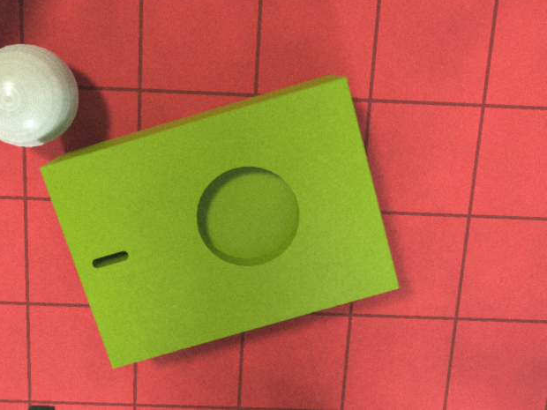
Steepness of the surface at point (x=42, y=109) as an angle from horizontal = 36°
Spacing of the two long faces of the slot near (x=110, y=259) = 4 mm
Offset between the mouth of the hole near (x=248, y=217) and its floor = 10 mm
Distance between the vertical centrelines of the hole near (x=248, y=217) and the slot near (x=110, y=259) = 60 mm
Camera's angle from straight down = 15°
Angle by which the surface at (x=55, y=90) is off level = 50°
